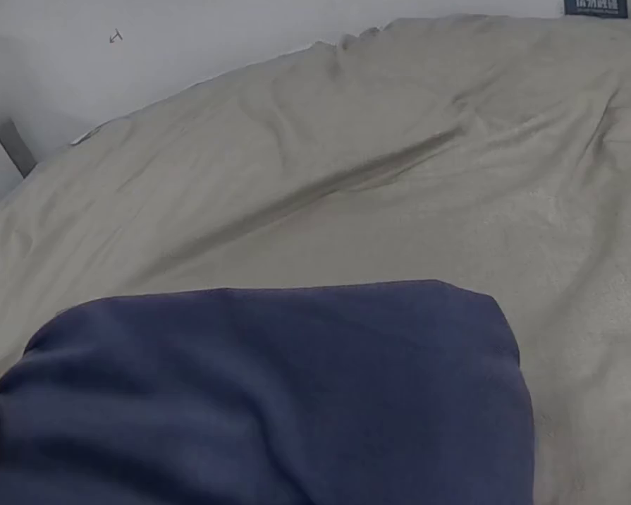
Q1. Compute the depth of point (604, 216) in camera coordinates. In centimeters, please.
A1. 18.0 cm.

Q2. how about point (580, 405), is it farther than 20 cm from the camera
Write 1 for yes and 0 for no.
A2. 0

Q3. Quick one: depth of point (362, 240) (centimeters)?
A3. 22.2 cm.

